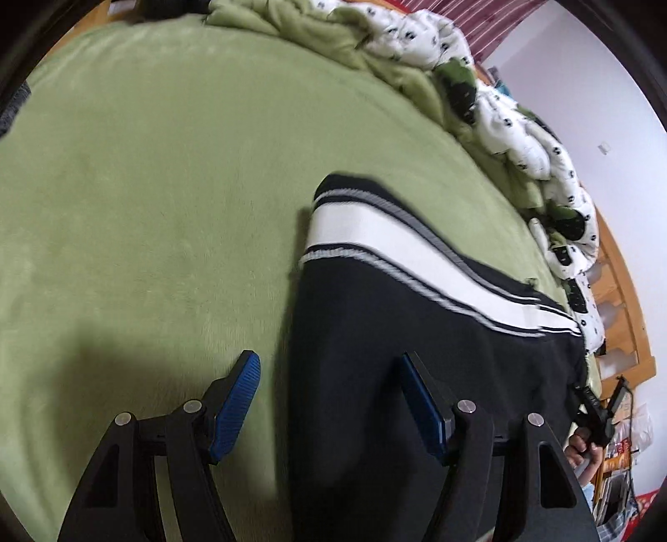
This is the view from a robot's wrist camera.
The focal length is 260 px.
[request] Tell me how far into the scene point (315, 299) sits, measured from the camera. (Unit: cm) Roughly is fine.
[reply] 12
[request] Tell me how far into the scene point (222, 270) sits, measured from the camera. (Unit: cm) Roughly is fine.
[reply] 12
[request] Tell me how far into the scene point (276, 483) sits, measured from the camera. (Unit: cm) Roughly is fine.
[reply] 9
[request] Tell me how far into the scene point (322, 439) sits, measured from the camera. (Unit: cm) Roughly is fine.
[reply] 9
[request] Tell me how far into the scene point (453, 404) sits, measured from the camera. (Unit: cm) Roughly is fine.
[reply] 7
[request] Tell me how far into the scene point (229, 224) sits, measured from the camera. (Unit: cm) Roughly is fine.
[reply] 13
